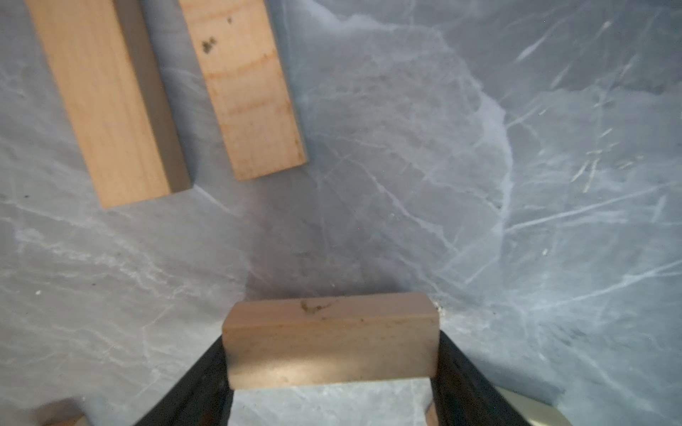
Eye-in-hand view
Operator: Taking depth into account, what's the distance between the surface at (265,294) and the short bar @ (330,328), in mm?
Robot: Roughly 37 millimetres.
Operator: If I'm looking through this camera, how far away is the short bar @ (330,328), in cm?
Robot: 8.1 centimetres.
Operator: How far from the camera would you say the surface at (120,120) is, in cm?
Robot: It's 7.5 centimetres away.
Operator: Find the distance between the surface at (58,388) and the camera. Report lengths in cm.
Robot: 11.1 centimetres.
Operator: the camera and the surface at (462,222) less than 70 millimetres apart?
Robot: no
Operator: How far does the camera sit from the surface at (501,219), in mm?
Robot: Estimated at 100 millimetres.
